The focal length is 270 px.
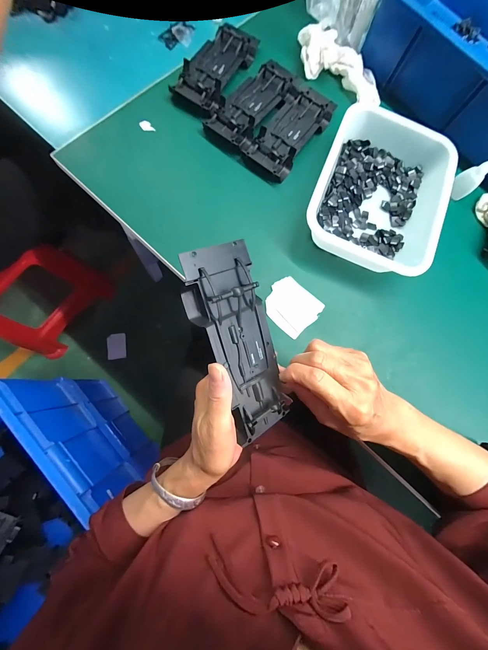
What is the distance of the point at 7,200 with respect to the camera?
1.818 ft

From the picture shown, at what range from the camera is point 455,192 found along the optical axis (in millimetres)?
458

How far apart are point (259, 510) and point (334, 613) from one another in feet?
0.342

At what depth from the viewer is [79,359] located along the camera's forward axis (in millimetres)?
1011

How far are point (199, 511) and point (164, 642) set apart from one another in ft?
0.337

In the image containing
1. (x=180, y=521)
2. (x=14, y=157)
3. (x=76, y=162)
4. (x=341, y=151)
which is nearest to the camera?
(x=180, y=521)

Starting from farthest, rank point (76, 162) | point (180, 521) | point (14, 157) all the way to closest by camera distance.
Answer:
point (14, 157) > point (76, 162) > point (180, 521)

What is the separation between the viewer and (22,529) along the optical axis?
0.609 m

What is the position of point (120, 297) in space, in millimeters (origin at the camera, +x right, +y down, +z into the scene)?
(-480, -105, 1031)

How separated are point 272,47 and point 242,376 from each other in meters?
0.587

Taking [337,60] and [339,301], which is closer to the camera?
[339,301]

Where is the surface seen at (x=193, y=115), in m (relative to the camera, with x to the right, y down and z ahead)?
(-0.083, -0.343, 0.436)

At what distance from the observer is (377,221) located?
438 mm

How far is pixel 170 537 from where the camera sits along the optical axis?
25.9 centimetres

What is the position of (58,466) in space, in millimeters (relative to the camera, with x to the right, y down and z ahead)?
(-339, 259, 488)

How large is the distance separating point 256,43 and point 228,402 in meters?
0.610

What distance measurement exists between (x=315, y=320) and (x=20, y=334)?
35.27 inches

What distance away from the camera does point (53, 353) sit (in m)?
1.028

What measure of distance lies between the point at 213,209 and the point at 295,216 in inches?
5.20

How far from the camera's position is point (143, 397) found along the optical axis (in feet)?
3.425

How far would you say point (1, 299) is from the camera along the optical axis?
895 millimetres

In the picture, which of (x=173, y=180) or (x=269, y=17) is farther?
(x=269, y=17)

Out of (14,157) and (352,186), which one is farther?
(14,157)
